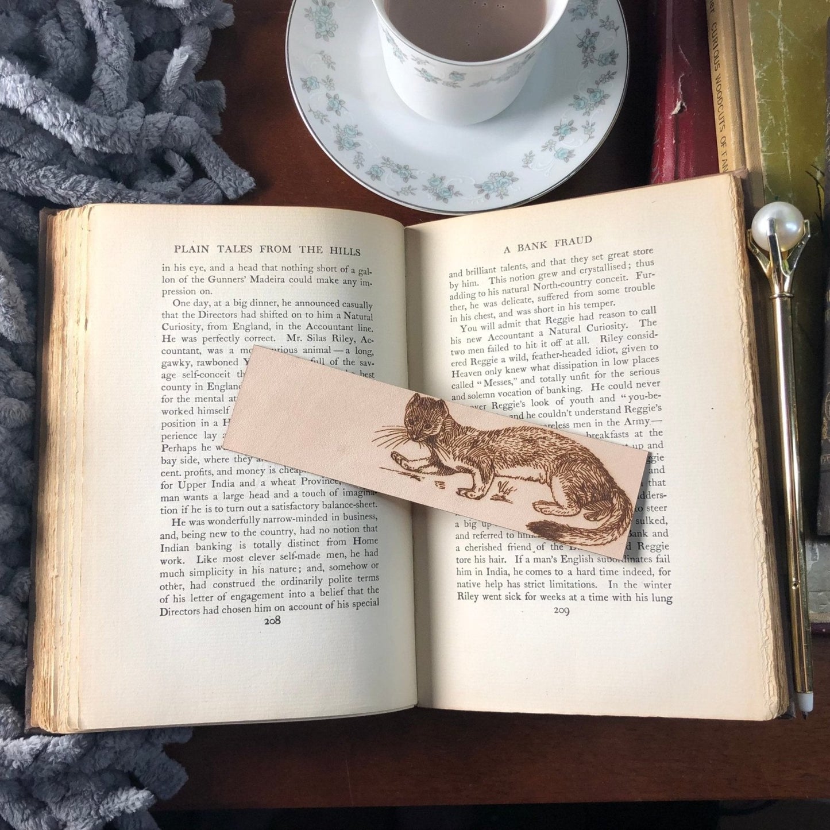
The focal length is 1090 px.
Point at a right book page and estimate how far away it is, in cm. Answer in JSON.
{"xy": [617, 378], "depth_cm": 39.1}
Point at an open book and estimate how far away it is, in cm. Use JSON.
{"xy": [373, 565], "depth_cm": 38.8}
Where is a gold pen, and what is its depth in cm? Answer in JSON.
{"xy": [780, 268], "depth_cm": 38.7}
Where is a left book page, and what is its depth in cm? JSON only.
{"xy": [189, 508], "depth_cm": 38.7}
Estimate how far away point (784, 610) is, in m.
0.386
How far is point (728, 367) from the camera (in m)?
0.385
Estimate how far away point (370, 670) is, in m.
0.383
